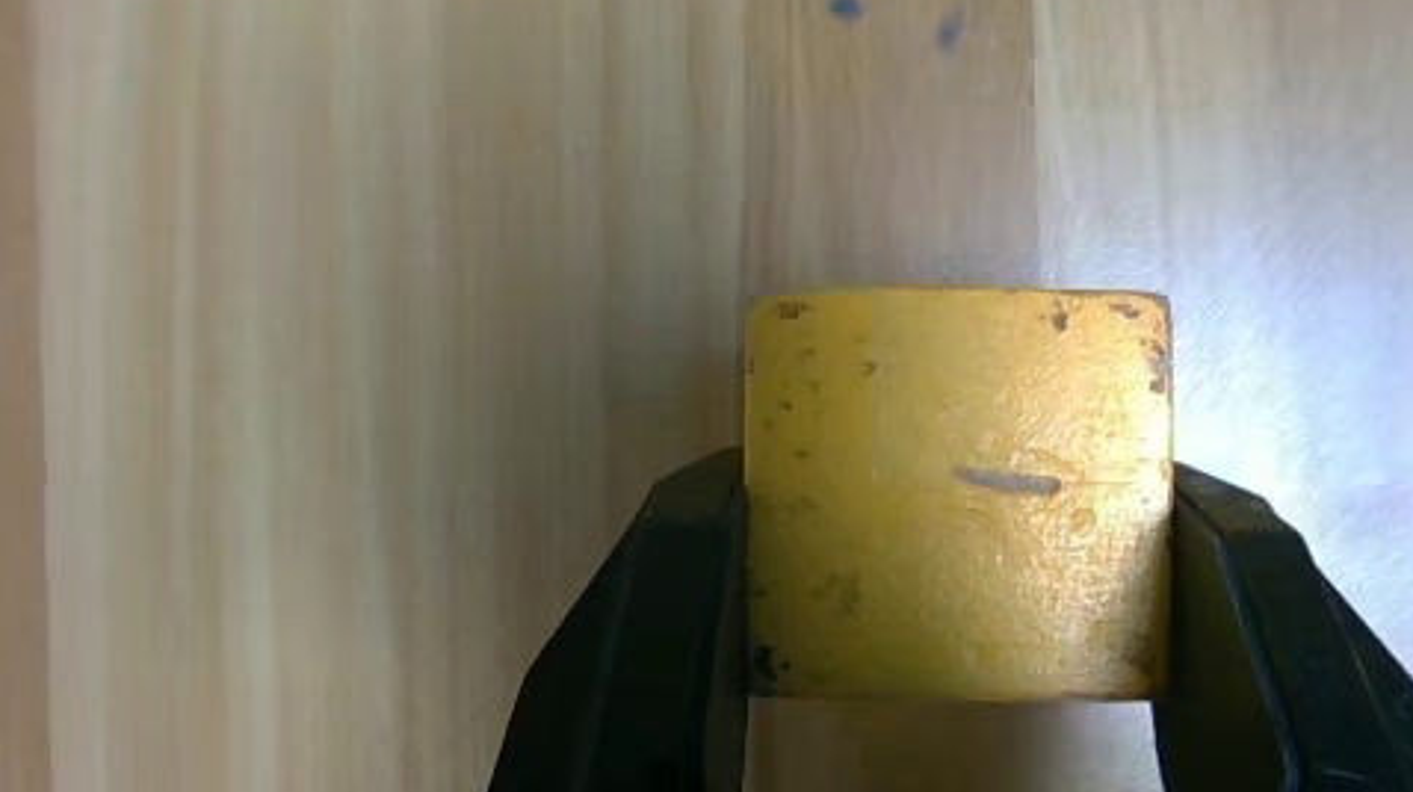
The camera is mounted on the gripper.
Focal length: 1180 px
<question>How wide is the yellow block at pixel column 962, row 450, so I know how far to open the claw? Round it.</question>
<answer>4 centimetres</answer>
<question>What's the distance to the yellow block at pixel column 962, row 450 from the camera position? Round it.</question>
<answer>11 centimetres</answer>
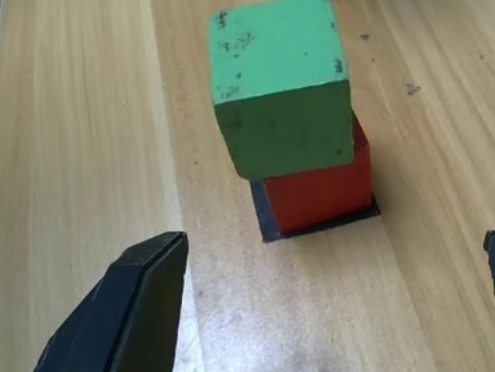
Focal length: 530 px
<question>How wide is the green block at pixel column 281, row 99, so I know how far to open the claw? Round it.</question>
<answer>4 centimetres</answer>
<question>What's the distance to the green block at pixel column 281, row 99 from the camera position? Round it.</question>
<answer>15 centimetres</answer>
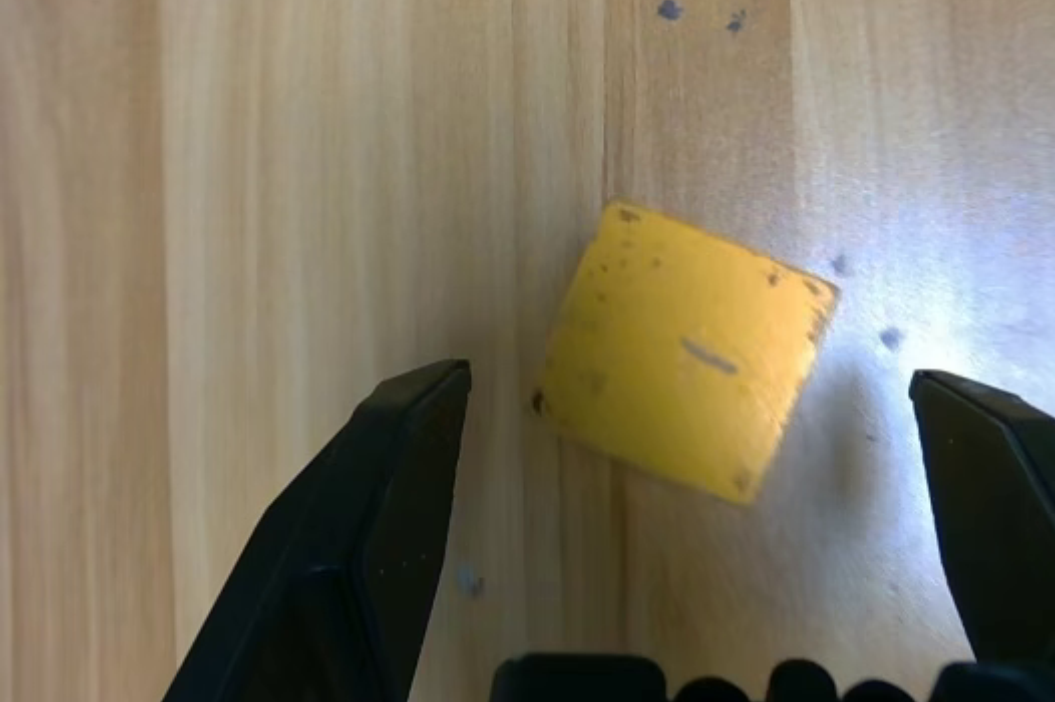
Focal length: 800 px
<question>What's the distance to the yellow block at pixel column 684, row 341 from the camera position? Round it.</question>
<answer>12 centimetres</answer>
